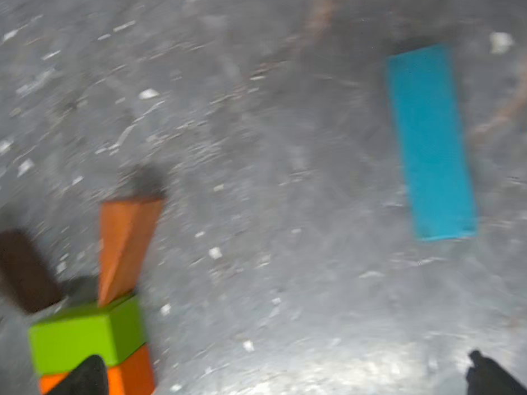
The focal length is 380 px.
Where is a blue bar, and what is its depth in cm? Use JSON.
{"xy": [420, 69], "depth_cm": 19.4}
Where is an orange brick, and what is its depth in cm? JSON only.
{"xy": [128, 217], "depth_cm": 21.9}
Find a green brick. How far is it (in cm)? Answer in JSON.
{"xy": [83, 331], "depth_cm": 22.5}
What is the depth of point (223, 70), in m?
0.234
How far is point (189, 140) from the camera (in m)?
0.240
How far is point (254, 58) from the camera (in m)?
0.229
